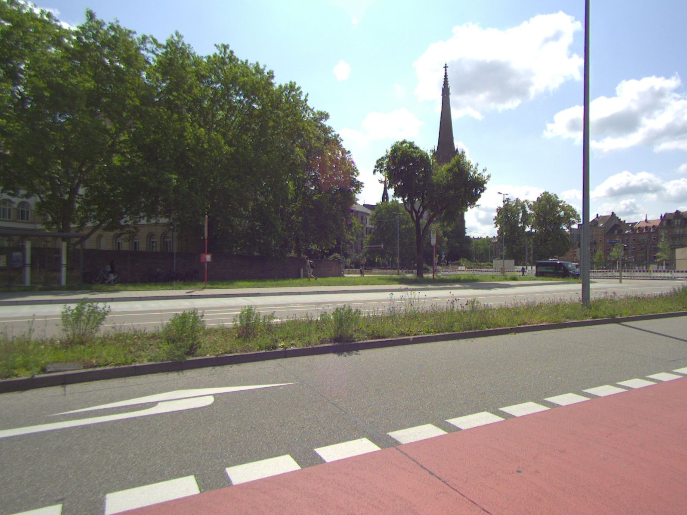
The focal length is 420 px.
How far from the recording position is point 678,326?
31.4 feet

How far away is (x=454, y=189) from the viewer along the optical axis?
111 ft

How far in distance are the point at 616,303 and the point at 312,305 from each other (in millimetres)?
9013

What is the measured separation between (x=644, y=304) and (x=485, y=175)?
2252 cm

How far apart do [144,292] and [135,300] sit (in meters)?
1.48

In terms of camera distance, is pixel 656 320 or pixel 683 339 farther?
pixel 656 320

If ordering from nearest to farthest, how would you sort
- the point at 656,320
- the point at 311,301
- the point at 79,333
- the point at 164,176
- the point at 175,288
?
1. the point at 79,333
2. the point at 656,320
3. the point at 311,301
4. the point at 175,288
5. the point at 164,176

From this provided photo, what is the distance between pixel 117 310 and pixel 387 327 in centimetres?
975

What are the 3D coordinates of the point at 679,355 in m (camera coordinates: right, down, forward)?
(5.33, 1.49, 6.63)

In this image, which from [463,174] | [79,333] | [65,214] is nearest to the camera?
[79,333]

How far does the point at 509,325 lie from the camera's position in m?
8.85

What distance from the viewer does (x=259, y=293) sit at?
19731 millimetres

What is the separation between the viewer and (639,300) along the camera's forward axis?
43.2 ft

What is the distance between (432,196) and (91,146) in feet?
74.5

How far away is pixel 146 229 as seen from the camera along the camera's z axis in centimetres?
5102

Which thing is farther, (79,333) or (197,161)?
(197,161)

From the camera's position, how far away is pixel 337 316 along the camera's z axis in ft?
23.0

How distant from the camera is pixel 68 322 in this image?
6394mm

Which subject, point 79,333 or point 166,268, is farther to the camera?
point 166,268

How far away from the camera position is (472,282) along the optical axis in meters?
26.9

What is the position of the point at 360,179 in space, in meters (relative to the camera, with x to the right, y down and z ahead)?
(1.94, -8.29, 46.93)

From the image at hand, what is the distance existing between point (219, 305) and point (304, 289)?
6.52 m

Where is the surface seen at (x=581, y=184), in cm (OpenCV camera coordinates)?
(682, -199, 1203)
